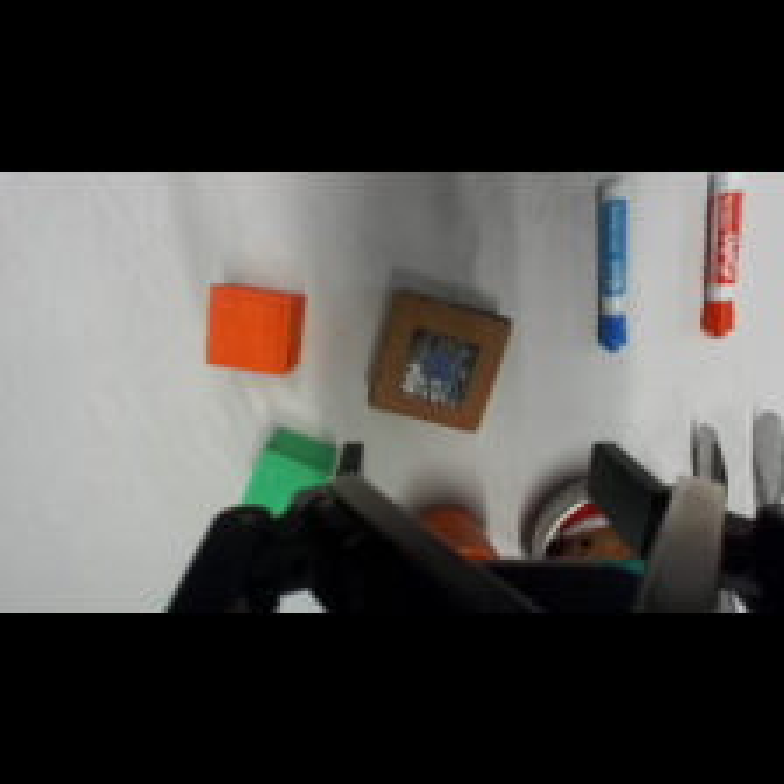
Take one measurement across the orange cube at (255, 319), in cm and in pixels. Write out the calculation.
Actual size: about 5.6 cm
Edge pixels: (249, 368), (260, 288)
Size in pixels = sqrt((260 - 249)^2 + (368 - 288)^2) = 81 px
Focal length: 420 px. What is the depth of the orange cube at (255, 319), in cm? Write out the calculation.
Depth = focal length * actual size / size in pixels = 420 * 5.6 / 81 = 29.0 cm
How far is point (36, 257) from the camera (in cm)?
33.1
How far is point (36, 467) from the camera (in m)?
0.372
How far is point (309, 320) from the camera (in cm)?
34.6
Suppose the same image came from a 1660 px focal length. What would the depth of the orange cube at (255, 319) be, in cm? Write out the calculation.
Depth = focal length * actual size / size in pixels = 1660 * 5.6 / 81 = 114.8 cm
